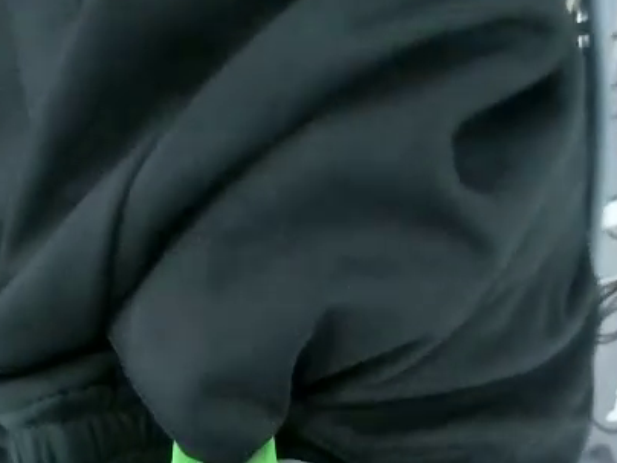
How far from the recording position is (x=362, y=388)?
13.3 cm

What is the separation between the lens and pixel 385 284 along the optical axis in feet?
0.416

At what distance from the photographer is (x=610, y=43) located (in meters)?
0.171

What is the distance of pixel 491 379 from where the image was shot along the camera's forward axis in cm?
14.3

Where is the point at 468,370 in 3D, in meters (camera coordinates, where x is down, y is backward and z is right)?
(0.036, -0.142, 0.043)

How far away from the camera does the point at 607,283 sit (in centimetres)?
131.3

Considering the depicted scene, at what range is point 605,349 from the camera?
1.375 m

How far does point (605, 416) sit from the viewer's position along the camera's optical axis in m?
1.446

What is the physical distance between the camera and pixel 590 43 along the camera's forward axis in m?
0.175

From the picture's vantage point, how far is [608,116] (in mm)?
180
